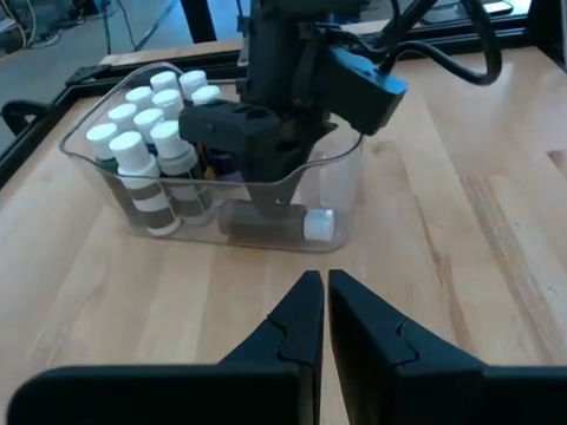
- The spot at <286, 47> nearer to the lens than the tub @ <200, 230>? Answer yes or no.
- yes
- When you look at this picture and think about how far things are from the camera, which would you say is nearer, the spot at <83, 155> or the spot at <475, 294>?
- the spot at <475, 294>
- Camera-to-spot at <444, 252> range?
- 317 mm
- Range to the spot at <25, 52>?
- 3564 mm
